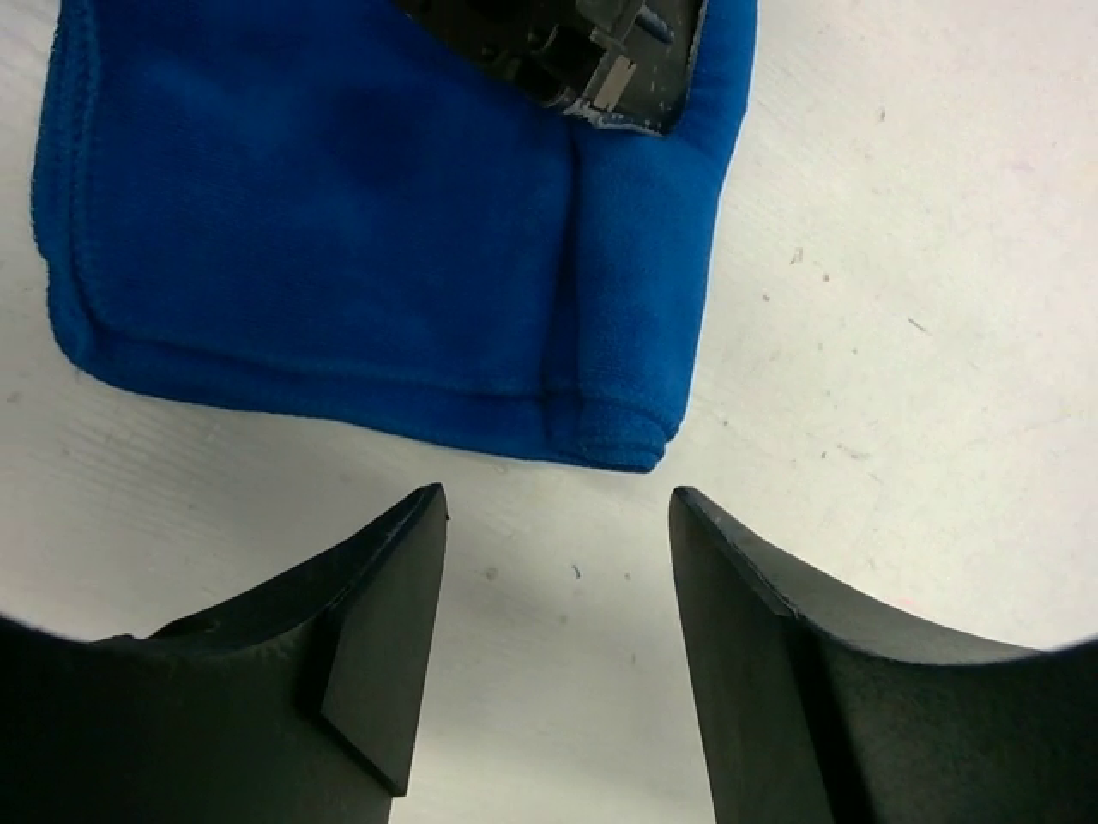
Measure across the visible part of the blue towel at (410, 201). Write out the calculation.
Real size: about 18.2 cm
Opposite edges: (36, 156), (711, 238)
Size in pixels = sqrt((711 - 36)^2 + (238 - 156)^2) = 680 px
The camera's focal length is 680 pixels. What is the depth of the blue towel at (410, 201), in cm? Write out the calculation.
Distance from the camera = focal length * real size / size in pixels = 680 * 18.2 / 680 = 18.2 cm
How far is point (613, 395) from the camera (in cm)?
18.3
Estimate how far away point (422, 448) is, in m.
0.219
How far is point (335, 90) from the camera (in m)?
0.181
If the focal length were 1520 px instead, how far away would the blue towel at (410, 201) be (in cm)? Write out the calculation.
Distance from the camera = focal length * real size / size in pixels = 1520 * 18.2 / 680 = 40.7 cm
